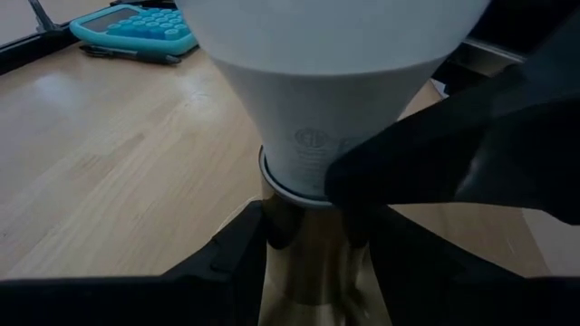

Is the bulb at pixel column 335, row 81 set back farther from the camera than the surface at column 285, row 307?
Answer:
No.
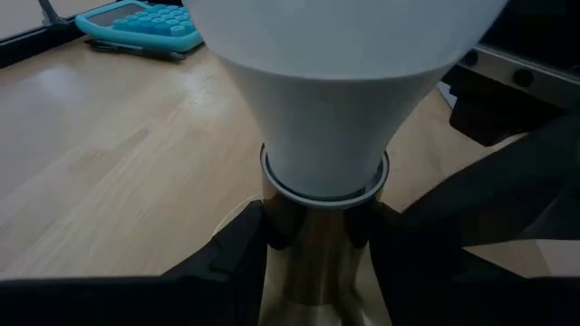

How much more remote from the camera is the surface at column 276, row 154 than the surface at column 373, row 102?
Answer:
by 2.0 cm
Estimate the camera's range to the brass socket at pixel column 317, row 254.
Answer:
9.5 cm, roughly.
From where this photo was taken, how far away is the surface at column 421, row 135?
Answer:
Roughly 23.6 cm.
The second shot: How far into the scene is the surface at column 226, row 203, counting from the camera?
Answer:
Estimated at 17.6 cm.
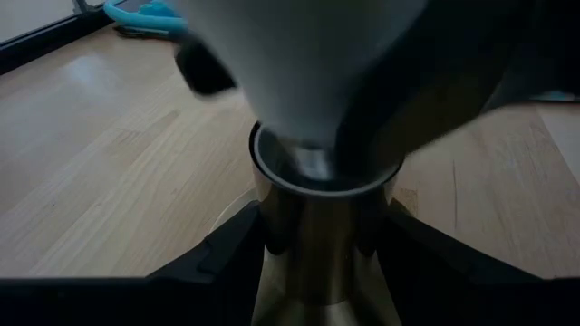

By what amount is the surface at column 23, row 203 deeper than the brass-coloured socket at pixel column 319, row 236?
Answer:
8.8 cm behind.
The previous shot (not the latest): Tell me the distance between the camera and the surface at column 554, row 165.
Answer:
The depth is 6.7 cm.
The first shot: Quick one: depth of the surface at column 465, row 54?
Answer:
Roughly 11.4 cm from the viewpoint.
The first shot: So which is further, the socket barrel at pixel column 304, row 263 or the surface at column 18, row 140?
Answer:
The surface at column 18, row 140 sits farther back.
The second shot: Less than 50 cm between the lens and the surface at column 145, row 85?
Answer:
Yes.
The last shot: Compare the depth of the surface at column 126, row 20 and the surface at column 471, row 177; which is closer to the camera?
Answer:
Should be the surface at column 471, row 177.
